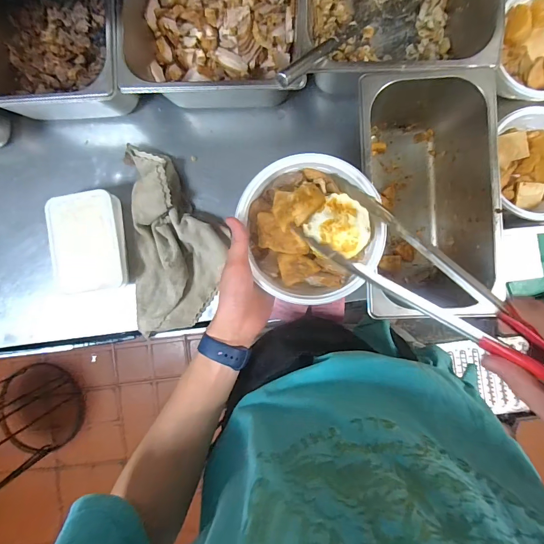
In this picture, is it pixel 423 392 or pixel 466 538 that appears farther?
pixel 423 392

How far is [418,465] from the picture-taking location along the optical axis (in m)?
0.280

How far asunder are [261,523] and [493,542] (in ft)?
0.475

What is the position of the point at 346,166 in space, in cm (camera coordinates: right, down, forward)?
(8.7, -12.3, 40.6)

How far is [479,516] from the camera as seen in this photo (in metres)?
0.248

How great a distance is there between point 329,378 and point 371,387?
0.147ft

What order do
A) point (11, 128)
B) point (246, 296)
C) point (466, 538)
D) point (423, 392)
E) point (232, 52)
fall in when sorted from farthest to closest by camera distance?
point (11, 128)
point (232, 52)
point (246, 296)
point (423, 392)
point (466, 538)

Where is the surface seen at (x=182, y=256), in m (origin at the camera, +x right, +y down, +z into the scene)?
(-0.155, -0.029, 0.622)

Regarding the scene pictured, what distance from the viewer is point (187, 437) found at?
388mm

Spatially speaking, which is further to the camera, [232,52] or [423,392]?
[232,52]

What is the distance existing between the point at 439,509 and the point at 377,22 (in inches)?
26.30

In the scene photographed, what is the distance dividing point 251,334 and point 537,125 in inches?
21.86

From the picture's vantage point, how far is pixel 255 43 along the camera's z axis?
555 millimetres

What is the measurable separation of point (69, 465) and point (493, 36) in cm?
179.9

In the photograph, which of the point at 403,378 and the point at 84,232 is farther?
the point at 84,232

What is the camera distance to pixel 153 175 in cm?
58.7

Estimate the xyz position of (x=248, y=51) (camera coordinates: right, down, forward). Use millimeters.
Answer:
(-38, -365, 563)

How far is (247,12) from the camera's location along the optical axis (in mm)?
541

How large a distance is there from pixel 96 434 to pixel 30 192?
115.9 cm

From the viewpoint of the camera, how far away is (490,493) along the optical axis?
0.280 meters

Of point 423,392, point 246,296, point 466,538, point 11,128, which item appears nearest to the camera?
point 466,538

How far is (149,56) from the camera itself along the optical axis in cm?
54.5

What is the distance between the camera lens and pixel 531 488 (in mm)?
289
